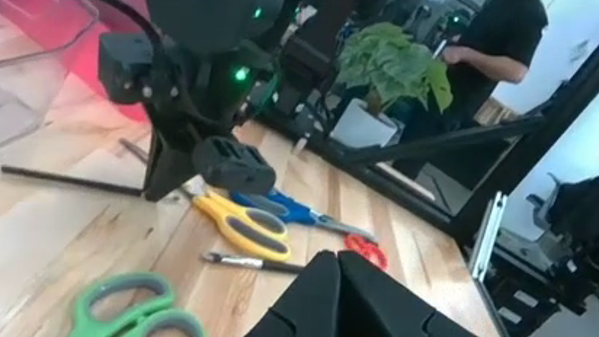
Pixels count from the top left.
the camera and the potted plant seen at (396, 66) less than 0.6m apart? Write 1 for yes and 0 for no.
Answer:
0
Tell me how far into the scene point (593, 218) sits, measured from the camera.
Answer:
3.264m
Roughly how far is the potted plant seen at (396, 66) from point (384, 39) in the actual scene?
Answer:
0.058m
How far back from the lens is point (572, 118)?
Answer:
0.704m
Estimate the real-world distance between point (358, 186) and point (54, 331).
Answer:
0.542m
What's the camera depth reading for point (159, 67)?
Answer:
0.312m
Of point (54, 331) and point (358, 186), which sits deeper in the scene?
Answer:
point (358, 186)
please estimate depth for point (384, 39)
Answer:
0.777m
